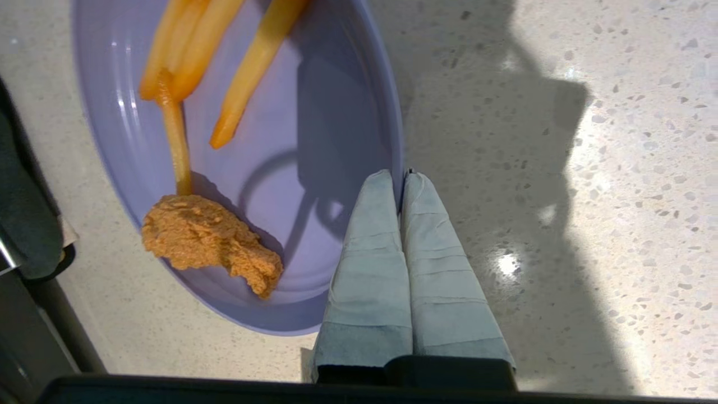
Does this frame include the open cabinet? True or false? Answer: False.
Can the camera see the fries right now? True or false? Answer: True.
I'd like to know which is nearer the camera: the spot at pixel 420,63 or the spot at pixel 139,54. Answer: The spot at pixel 420,63.
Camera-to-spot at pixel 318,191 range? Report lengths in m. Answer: 0.180 m.
